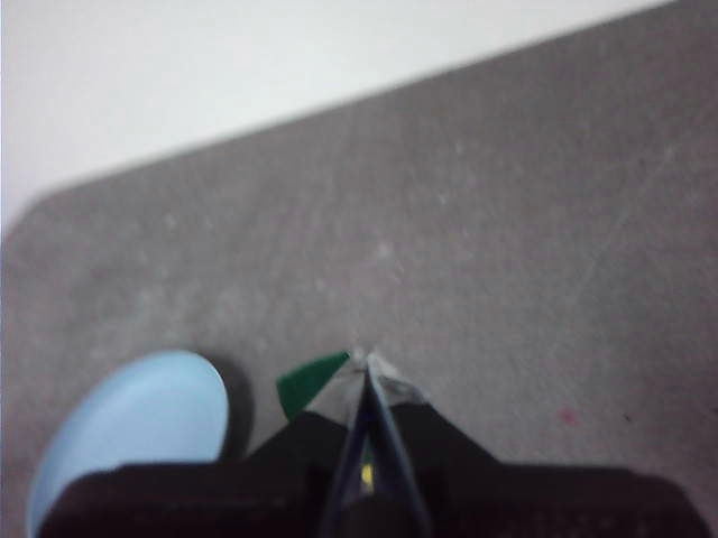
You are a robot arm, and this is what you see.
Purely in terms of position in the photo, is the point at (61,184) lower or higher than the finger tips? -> higher
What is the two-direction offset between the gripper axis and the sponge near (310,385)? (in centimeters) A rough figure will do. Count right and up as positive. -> (-5, -18)
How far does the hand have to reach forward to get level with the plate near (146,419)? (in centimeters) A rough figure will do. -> 29
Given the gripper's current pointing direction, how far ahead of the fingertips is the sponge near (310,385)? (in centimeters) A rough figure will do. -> 25
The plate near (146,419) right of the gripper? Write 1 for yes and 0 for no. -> 0
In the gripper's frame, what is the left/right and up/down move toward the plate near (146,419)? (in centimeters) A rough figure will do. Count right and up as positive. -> (-21, -24)
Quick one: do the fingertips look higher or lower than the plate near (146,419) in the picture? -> higher
